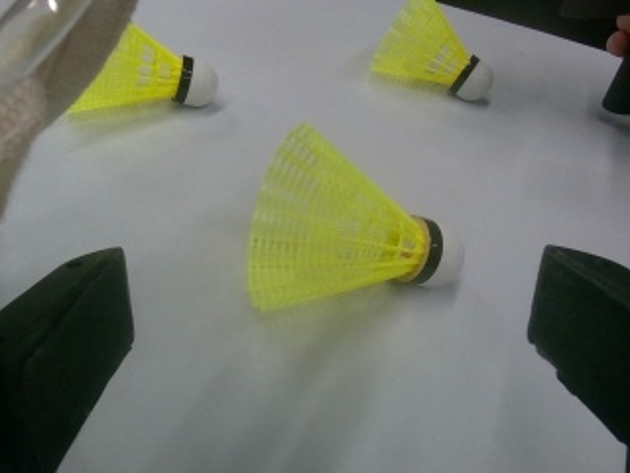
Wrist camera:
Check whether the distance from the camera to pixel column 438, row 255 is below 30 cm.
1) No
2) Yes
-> 2)
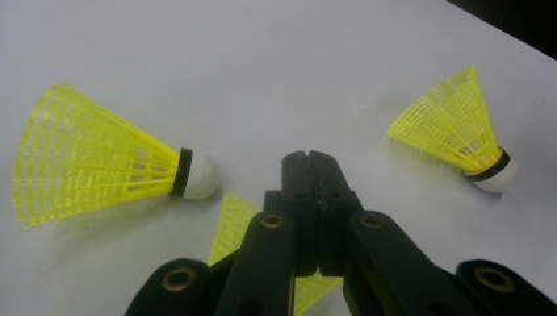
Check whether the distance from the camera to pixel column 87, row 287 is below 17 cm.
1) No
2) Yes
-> 2)
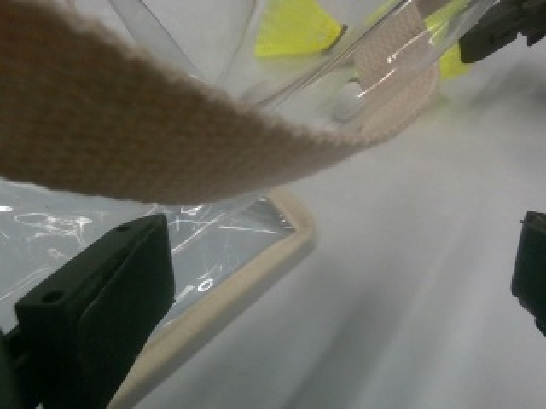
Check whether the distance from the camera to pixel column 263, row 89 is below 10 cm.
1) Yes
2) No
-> 2)
